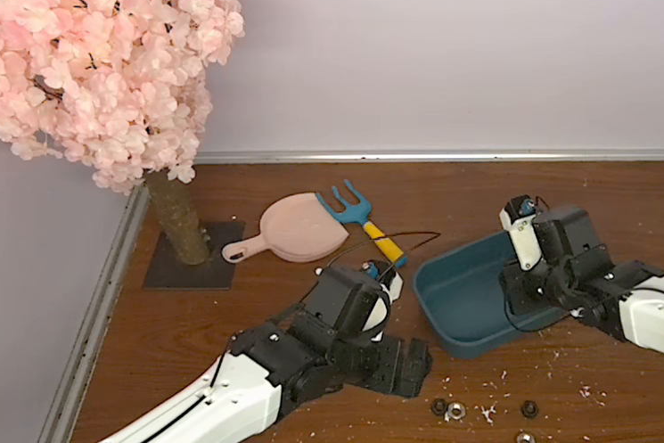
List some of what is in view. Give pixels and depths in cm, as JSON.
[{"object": "pink plastic dustpan", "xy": [295, 227], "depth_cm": 113.5}, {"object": "dark square tree base", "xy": [217, 271], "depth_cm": 107.3}]
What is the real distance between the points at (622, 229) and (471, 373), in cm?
38.7
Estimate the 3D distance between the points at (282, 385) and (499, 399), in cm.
45.1
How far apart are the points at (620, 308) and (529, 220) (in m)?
0.146
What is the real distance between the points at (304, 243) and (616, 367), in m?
0.540
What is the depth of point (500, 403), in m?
0.923
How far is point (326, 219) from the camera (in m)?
1.141
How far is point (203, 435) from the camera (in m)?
0.504
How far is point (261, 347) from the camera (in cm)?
59.4
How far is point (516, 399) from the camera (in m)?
0.927
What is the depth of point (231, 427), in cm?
53.1
